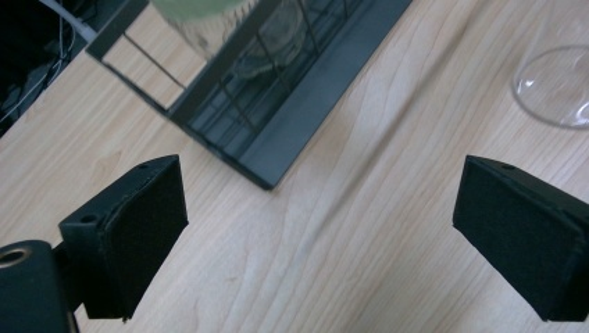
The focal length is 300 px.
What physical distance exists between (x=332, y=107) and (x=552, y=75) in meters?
0.130

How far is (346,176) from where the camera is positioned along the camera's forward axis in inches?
7.63

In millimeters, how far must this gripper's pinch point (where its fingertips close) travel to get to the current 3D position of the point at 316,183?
87

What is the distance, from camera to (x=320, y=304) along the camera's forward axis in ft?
0.560

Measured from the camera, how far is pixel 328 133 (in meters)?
0.210

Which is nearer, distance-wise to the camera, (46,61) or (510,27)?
(510,27)

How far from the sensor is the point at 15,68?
1.635 m

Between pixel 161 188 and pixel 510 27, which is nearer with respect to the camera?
pixel 161 188

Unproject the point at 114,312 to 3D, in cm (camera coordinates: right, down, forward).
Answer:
(-3.7, 3.1, 6.3)

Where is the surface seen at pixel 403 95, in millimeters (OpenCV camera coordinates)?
(74, -48, 202)

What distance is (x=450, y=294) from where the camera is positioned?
0.500ft

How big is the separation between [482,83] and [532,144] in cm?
4.7

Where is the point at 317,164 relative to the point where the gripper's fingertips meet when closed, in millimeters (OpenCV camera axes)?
(6, -8, 92)

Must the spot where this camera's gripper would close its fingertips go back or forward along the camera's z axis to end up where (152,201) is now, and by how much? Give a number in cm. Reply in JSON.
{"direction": "back", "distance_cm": 3.9}

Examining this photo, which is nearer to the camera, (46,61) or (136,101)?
(136,101)

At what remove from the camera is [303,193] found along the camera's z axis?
0.200 metres

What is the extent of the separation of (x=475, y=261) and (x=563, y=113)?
3.83 inches

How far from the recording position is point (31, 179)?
0.303 metres

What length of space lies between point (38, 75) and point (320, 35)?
80.70 inches

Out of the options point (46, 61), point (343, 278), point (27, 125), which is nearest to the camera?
point (343, 278)

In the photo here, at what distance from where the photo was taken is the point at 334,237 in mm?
182

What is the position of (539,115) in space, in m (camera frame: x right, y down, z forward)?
(0.140, -0.028, 0.169)

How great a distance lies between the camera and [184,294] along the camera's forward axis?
200 mm

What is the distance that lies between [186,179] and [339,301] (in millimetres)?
146

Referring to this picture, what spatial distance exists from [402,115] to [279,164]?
88 mm

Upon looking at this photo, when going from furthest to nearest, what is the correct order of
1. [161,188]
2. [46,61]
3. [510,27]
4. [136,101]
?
1. [46,61]
2. [136,101]
3. [510,27]
4. [161,188]

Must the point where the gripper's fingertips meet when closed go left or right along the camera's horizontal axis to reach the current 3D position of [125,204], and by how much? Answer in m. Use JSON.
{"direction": "left", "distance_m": 0.047}
